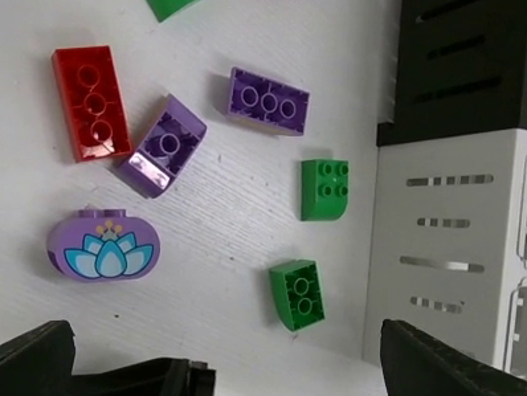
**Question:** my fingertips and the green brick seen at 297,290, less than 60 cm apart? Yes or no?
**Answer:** Yes

